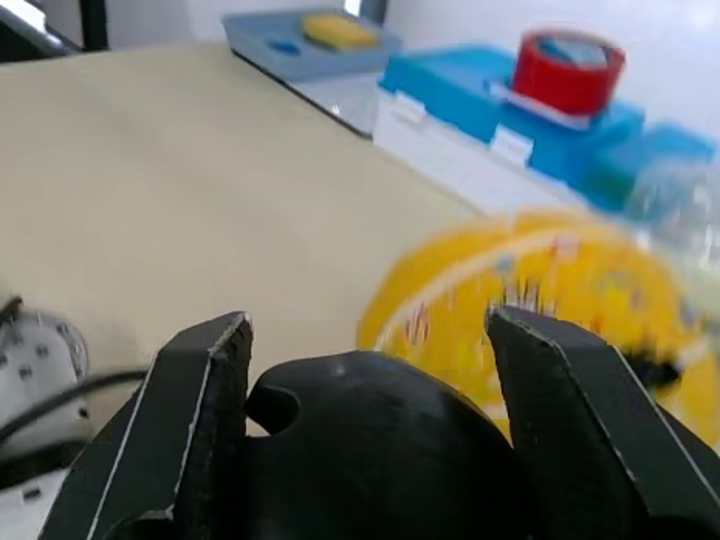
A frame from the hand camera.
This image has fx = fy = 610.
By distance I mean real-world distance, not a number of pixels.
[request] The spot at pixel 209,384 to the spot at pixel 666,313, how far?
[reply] I'd say 23.5 centimetres.
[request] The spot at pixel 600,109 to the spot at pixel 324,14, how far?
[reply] I'd say 50.5 centimetres.
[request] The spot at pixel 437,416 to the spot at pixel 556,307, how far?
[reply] I'd say 18.5 centimetres.
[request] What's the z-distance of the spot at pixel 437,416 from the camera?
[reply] About 8.2 centimetres.
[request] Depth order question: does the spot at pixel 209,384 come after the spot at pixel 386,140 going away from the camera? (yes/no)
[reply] no
